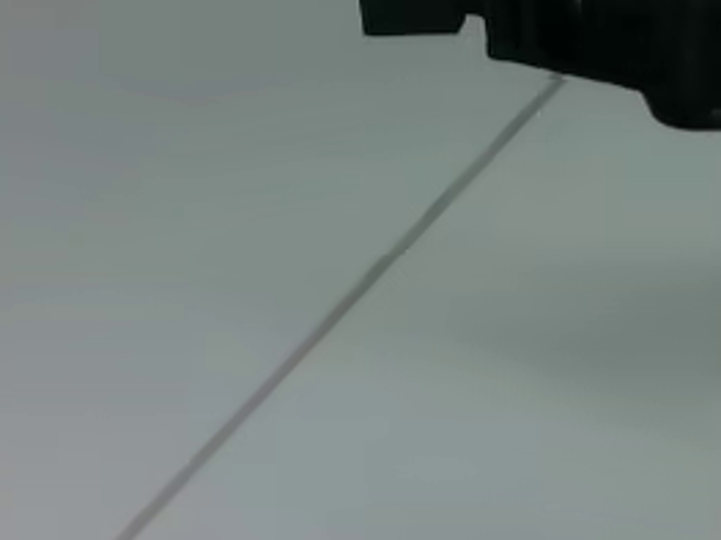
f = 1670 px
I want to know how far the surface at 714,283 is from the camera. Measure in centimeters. 52.6
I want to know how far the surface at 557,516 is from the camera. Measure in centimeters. 44.9
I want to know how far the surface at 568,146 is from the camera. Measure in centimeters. 61.6
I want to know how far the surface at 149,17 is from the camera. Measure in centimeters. 78.7
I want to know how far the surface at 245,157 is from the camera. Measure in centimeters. 65.0
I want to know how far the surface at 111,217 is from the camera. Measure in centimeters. 62.7
